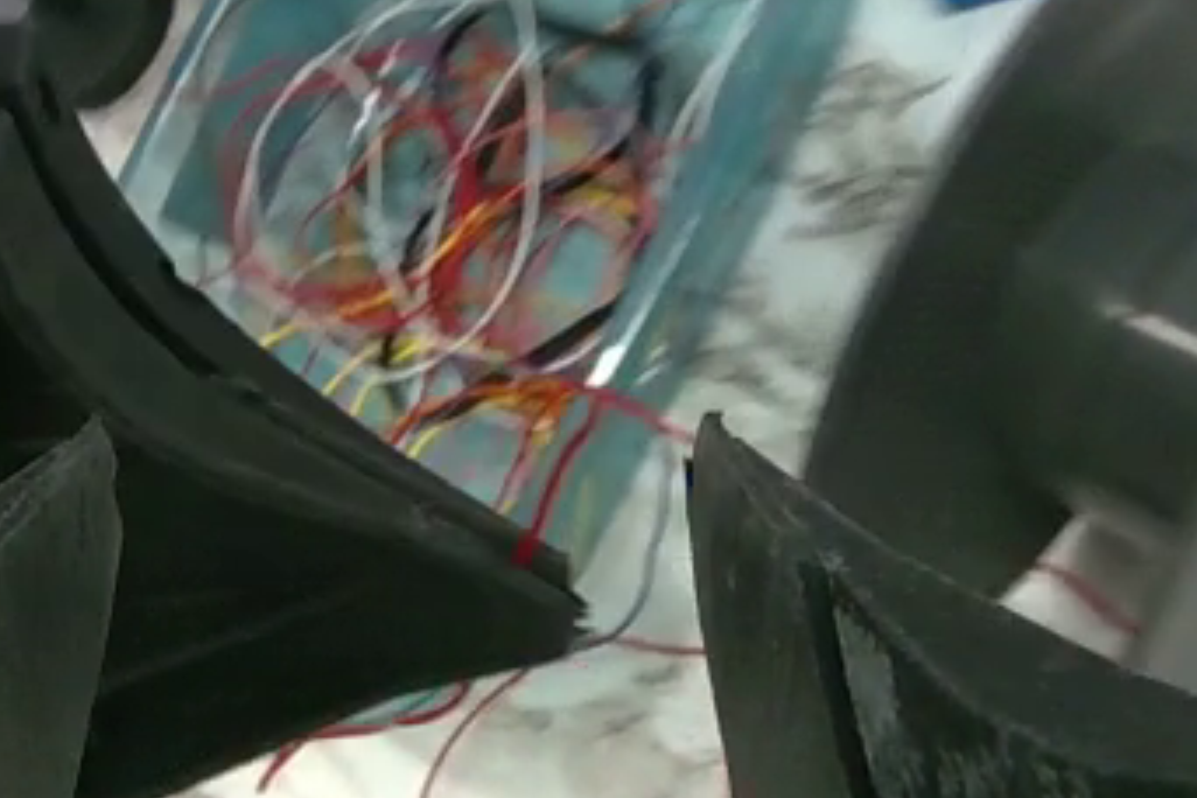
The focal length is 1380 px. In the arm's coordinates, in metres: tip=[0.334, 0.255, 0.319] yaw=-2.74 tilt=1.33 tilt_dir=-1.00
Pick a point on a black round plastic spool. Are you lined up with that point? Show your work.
Black round plastic spool: pixel (1114, 330)
Where the gripper would land if lowered vertically: (1066, 701)
Offset right in the picture ≈ 0.054 m
Offset up in the picture ≈ 0.048 m
Picture right, in the arm's axes = (cos(yaw), sin(yaw)) = (cos(-2.74), sin(-2.74)) = (-0.920, -0.391)
Picture up, in the arm's axes = (-sin(yaw), cos(yaw)) = (0.391, -0.920)
Move = offset right × picture right + offset up × picture up = 0.054 × (-0.920, -0.391) + 0.048 × (0.391, -0.920) = (-0.031, -0.065) m
New position = tip + move = (0.334, 0.255) + (-0.031, -0.065) = (0.303, 0.190) m
Distance to move = √((-0.031)² + (-0.065)²) = 0.072 m
Lined up (within 0.02 m)? 0.072 ≥ 0.02, so no
